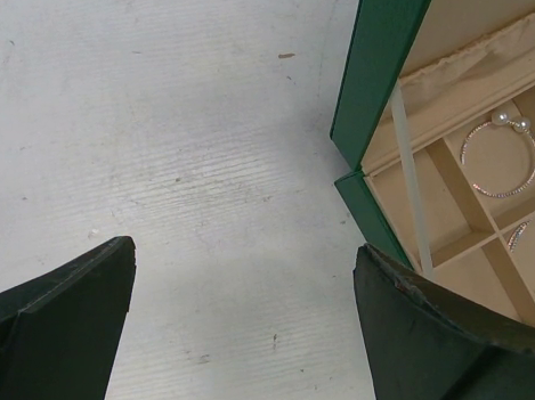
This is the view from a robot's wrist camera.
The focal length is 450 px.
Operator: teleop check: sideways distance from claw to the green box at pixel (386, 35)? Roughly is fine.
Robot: 0.05 m to the right
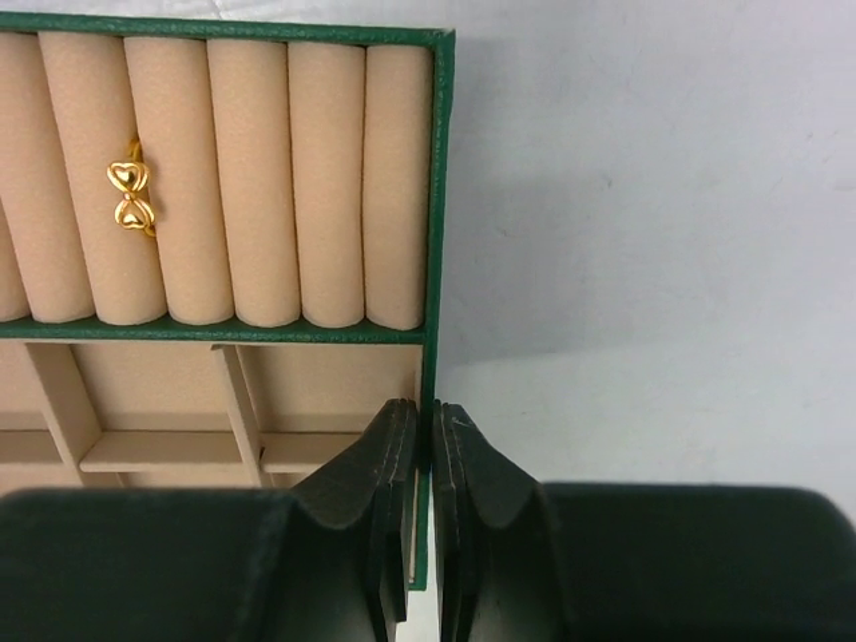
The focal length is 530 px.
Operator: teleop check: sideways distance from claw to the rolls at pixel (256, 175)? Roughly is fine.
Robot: 0.03 m to the left
